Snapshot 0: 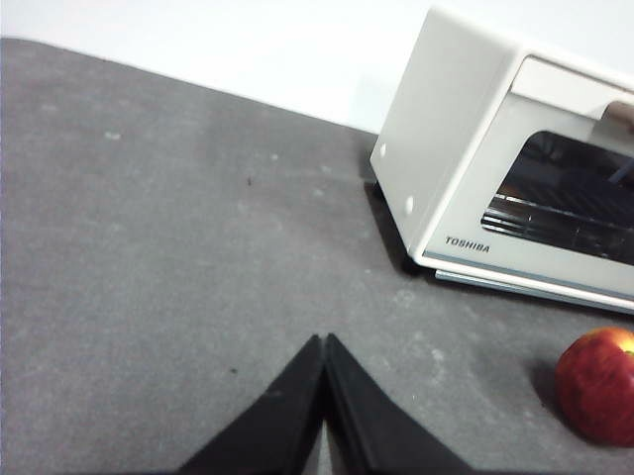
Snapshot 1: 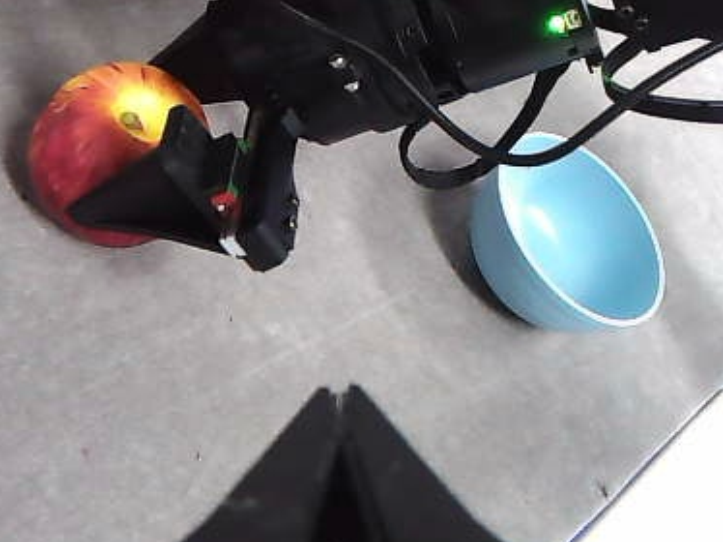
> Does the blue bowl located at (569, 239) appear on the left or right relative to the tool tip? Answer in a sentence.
The blue bowl located at (569, 239) is positioned to the gripper's right.
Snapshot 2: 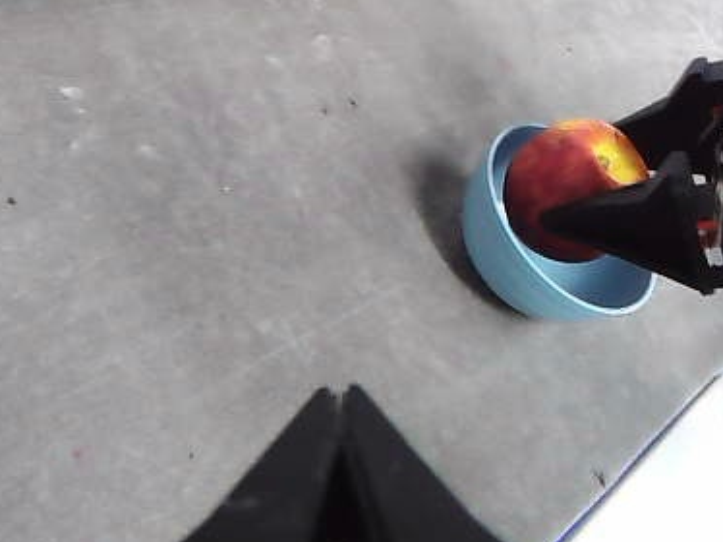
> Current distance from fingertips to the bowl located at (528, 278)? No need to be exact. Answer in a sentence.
The distance from the fingertips to the bowl located at (528, 278) is 34 centimeters.
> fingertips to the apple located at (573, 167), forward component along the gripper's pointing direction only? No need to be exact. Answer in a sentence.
The along-axis distance from the fingertips to the apple located at (573, 167) works out to 33 centimeters.
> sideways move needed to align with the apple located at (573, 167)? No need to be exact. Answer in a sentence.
The off-center distance of the apple located at (573, 167) from the gripper centerline is 12 centimeters to the right.
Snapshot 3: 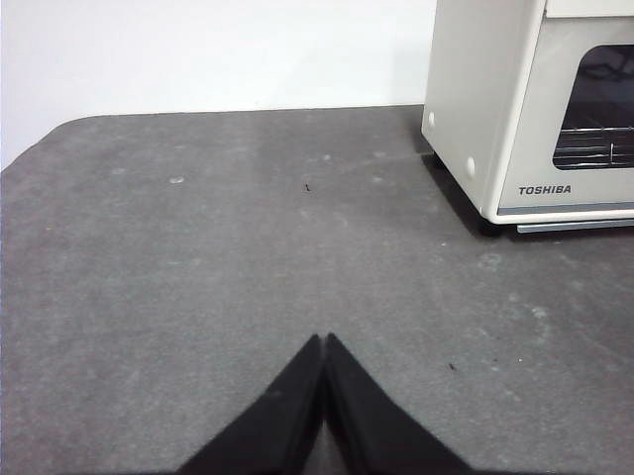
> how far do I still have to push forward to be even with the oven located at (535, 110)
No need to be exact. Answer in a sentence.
The along-axis distance from the fingertips to the oven located at (535, 110) works out to 22 centimeters.
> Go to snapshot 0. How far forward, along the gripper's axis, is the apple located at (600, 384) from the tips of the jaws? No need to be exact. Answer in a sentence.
The gripper's remaining advance to be level with the apple located at (600, 384) is 13 centimeters.
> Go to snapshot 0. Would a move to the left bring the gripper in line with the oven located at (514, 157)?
no
